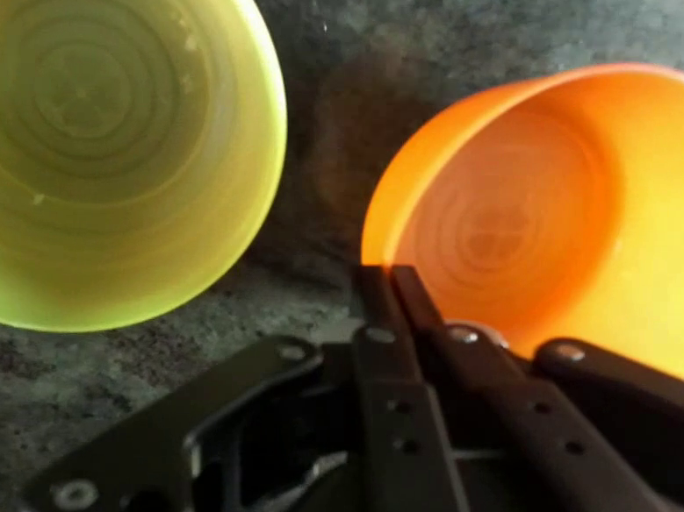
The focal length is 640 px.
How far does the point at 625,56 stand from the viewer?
231 millimetres

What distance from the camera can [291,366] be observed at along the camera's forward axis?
116 millimetres

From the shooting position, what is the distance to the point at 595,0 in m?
0.220

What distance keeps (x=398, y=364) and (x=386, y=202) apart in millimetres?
80

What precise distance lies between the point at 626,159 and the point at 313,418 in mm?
150

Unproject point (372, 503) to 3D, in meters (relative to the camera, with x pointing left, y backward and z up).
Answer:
(-0.003, -0.077, -0.029)

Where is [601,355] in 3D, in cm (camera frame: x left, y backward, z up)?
(-4.8, -12.7, -1.8)

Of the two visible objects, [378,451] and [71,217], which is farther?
[71,217]

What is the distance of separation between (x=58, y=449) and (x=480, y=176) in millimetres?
204

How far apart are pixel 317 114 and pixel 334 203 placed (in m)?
0.034

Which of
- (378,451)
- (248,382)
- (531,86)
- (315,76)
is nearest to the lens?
(378,451)

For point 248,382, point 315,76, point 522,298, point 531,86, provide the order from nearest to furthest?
1. point 248,382
2. point 531,86
3. point 315,76
4. point 522,298

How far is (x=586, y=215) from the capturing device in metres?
0.235

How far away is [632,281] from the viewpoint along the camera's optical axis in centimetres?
23.0

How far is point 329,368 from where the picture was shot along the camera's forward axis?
0.126m

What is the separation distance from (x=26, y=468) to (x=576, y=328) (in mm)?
228

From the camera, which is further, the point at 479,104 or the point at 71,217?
the point at 71,217

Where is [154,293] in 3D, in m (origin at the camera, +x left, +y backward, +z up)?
(0.055, -0.184, -0.011)

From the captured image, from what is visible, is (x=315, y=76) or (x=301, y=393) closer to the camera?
(x=301, y=393)

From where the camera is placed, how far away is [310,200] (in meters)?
0.234

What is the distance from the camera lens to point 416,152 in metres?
0.190

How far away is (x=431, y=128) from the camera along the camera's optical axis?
0.638 ft

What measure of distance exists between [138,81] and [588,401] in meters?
0.154
